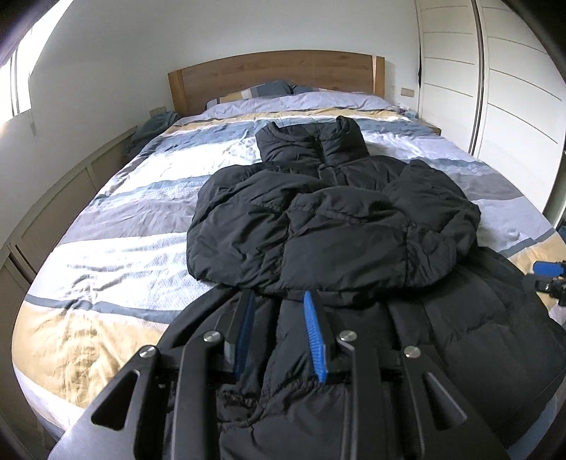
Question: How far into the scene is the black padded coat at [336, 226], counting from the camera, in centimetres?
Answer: about 23.2 cm

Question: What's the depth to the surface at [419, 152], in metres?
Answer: about 0.637 m

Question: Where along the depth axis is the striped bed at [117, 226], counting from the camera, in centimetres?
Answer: about 41.8 cm

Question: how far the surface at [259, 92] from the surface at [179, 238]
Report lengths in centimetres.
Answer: about 150.5 cm

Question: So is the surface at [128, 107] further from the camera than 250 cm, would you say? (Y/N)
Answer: N

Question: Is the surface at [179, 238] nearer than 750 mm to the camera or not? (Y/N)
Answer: Y

